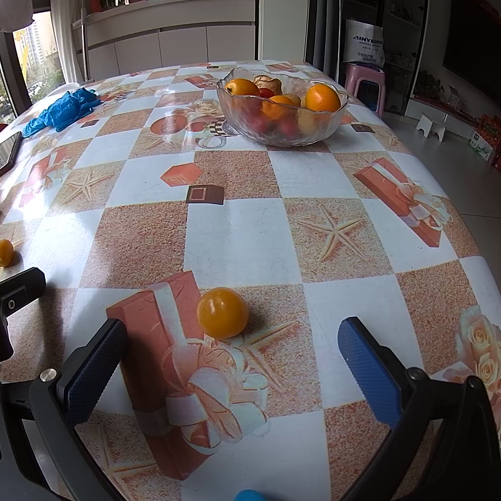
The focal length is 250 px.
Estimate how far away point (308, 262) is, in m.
0.136
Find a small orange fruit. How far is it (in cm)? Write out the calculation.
Position in the image: (222, 310)
Opposite edges: (199, 324), (245, 301)
Size in pixels = √((245 − 199)² + (324 − 301)²) = 51 px
True size ≈ 2.2 cm
Depth = focal length × true size / size in pixels = 250 × 2.2 / 51 = 10.8 cm
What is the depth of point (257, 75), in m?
0.230
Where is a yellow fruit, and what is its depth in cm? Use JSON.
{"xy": [238, 86], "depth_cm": 18.8}
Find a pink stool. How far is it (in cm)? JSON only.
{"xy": [365, 83], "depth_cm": 117.4}
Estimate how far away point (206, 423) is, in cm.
8.7
